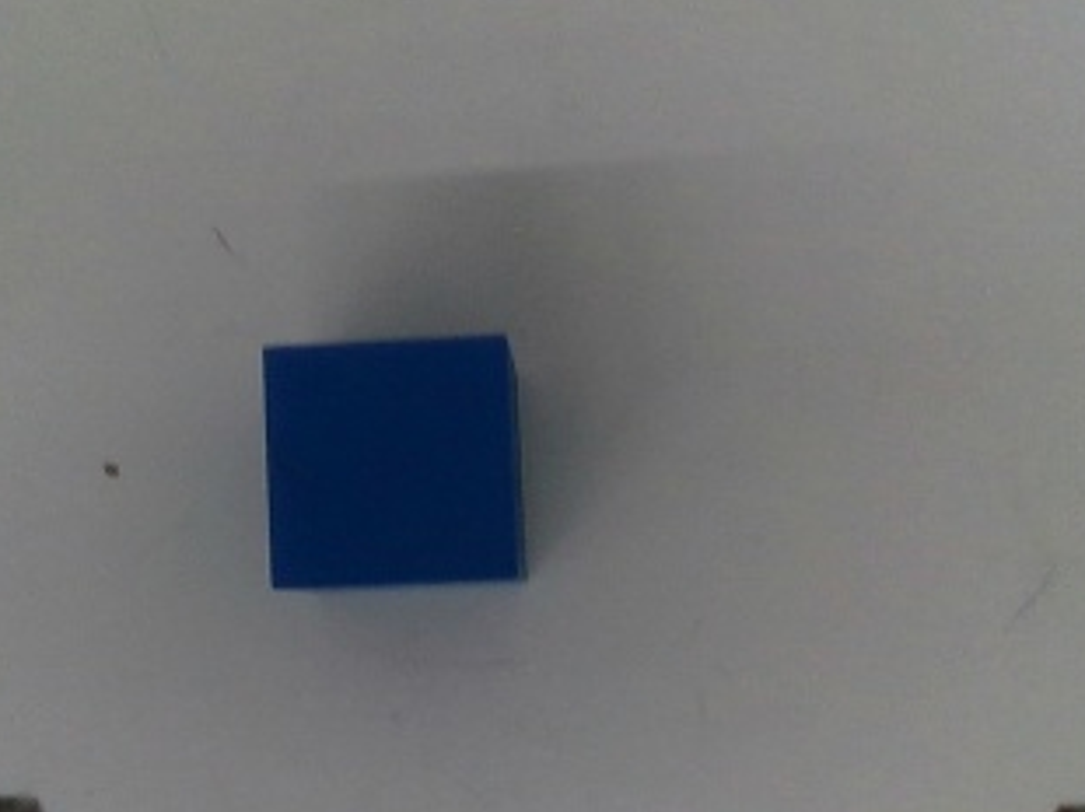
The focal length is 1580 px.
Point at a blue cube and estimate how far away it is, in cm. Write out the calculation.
Pixel: (393, 411)
Edge pixels: (267, 467), (518, 457)
Size in the image = √((518 - 267)² + (467 - 457)²) = 251 px
Physical size ≈ 5.0 cm
Depth = focal length · physical size / size in the image = 1580 · 5.0 / 251 = 31.5 cm
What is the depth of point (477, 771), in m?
0.359
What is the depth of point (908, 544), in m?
0.354
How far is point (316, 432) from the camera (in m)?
0.312
